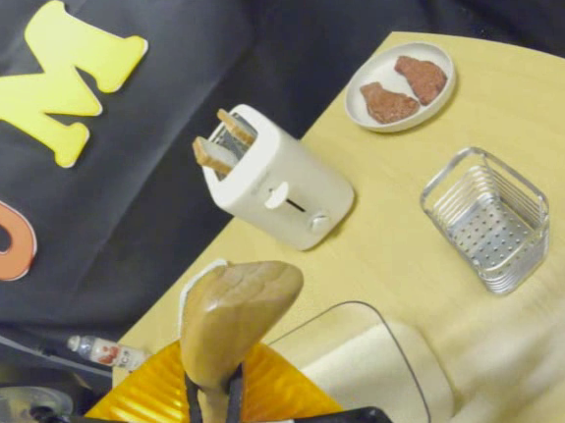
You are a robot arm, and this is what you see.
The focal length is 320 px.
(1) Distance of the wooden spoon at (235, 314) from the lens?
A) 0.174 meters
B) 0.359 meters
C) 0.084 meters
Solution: C) 0.084 meters
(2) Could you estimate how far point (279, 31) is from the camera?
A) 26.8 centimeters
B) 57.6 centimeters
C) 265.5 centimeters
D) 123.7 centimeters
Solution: B) 57.6 centimeters
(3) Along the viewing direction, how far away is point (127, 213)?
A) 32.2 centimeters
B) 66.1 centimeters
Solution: B) 66.1 centimeters
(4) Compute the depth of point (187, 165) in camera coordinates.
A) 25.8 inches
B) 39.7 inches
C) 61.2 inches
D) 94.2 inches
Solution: A) 25.8 inches
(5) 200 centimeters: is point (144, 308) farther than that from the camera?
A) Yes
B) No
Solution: B) No
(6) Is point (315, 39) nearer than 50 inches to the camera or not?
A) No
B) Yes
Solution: B) Yes
